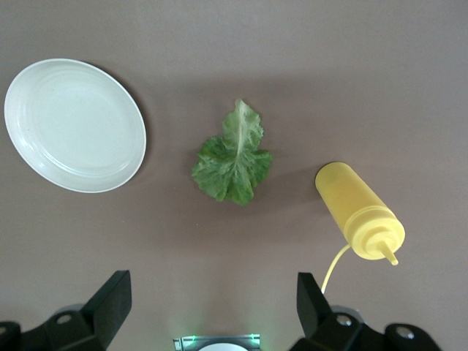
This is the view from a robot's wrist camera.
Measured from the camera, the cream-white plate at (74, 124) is 0.421 m away.
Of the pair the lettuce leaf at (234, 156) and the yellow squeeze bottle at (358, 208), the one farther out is the lettuce leaf.
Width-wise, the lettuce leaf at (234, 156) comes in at 0.108 m.
